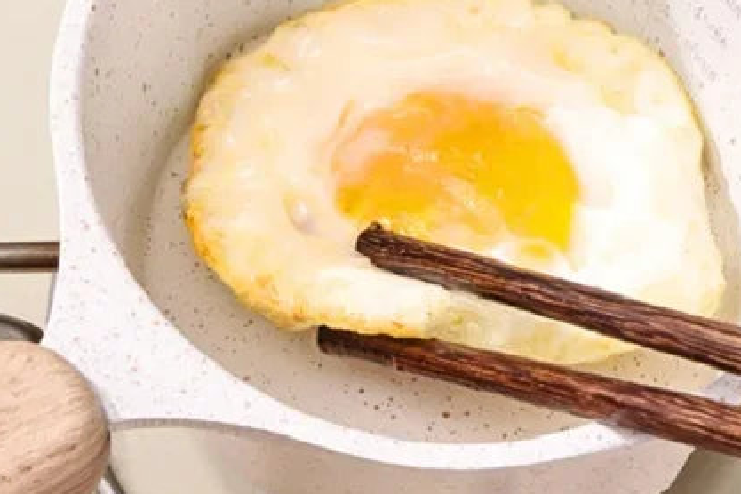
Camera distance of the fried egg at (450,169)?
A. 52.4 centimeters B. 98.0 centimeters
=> A
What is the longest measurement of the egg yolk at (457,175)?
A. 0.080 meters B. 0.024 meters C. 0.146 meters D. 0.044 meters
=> D
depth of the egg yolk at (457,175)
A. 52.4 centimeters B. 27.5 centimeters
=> A
